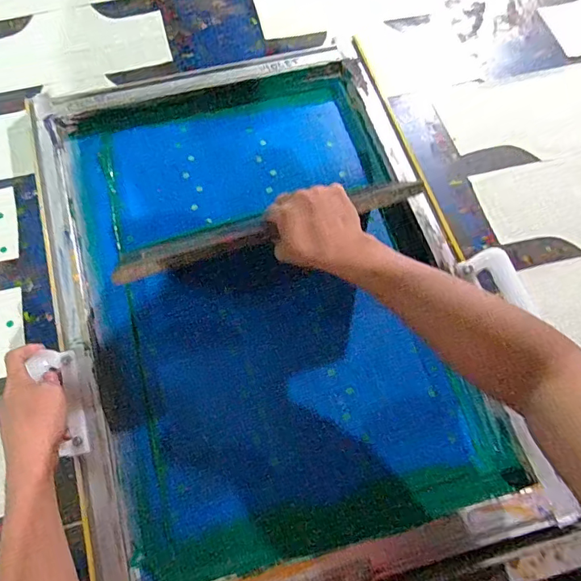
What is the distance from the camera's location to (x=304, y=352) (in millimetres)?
533

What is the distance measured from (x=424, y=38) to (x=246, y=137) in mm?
375

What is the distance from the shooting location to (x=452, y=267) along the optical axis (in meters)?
0.581

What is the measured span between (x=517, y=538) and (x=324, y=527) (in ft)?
0.669

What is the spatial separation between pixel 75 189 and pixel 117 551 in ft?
1.600

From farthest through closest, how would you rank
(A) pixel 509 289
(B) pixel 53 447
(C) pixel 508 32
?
1. (C) pixel 508 32
2. (A) pixel 509 289
3. (B) pixel 53 447

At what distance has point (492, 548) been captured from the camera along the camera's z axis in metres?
0.453

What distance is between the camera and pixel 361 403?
0.522 m

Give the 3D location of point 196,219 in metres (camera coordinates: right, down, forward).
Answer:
(-0.139, -0.099, 0.612)

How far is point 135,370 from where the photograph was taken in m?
0.502

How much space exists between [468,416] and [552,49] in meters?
0.684

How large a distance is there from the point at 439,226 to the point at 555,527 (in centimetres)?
37.8

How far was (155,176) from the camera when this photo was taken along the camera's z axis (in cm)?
63.5

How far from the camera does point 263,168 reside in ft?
2.170

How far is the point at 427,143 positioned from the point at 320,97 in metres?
0.184

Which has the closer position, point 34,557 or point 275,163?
point 34,557

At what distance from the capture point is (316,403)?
1.700 ft

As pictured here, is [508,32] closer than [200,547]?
No

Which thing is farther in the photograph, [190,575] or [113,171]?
[113,171]

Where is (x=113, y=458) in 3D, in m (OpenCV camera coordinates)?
(-0.203, 0.194, 0.449)

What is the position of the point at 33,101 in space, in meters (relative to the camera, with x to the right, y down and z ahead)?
(-0.398, -0.288, 0.640)

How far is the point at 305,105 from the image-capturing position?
2.347ft

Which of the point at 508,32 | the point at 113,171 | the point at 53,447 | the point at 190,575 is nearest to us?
the point at 53,447
